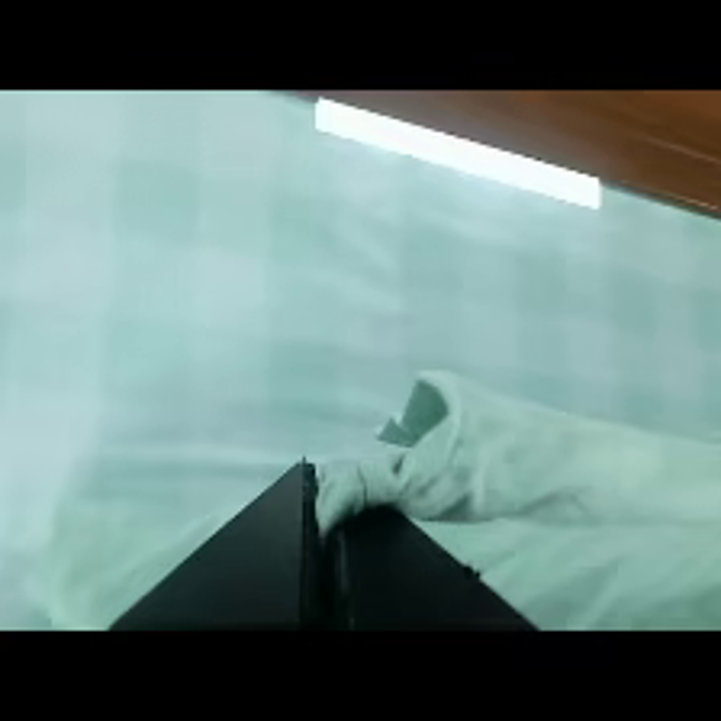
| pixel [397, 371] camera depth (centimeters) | 39.6 |
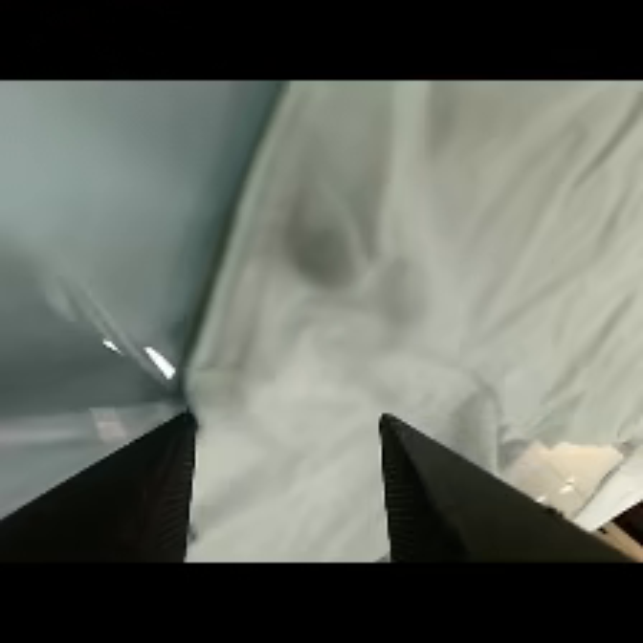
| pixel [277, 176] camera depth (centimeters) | 15.0 |
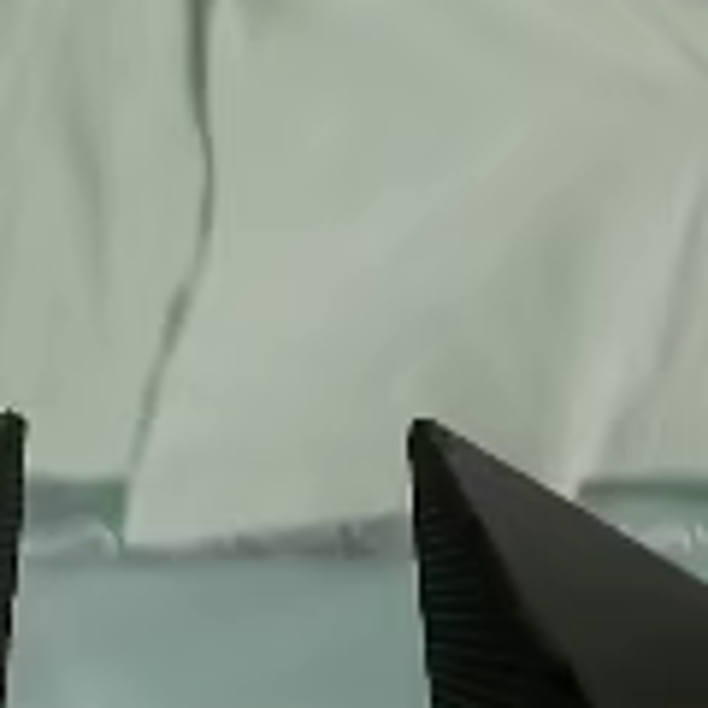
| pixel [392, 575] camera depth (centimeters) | 40.4 |
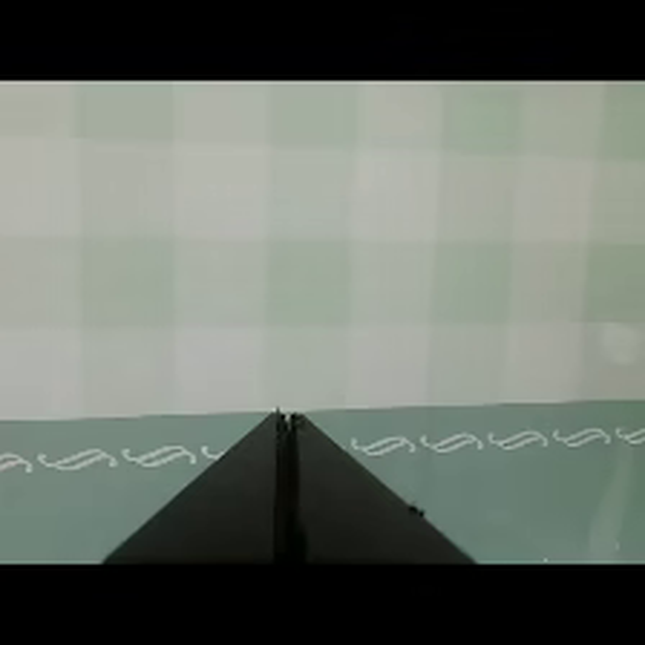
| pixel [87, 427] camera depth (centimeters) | 30.1 |
